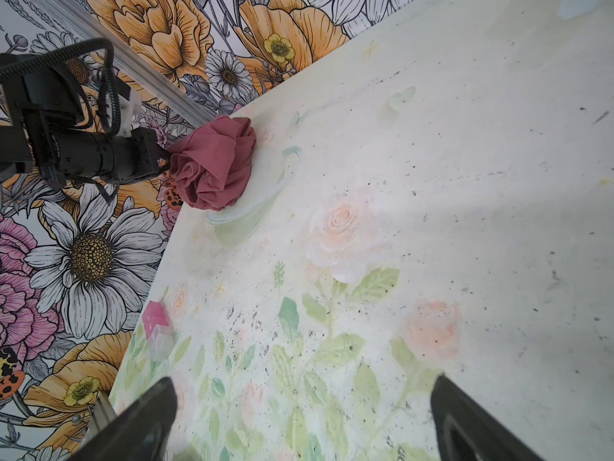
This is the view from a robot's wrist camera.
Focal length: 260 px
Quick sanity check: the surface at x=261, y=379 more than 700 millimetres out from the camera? no
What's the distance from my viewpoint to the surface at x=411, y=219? ~259 millimetres
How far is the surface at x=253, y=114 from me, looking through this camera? ~614 millimetres
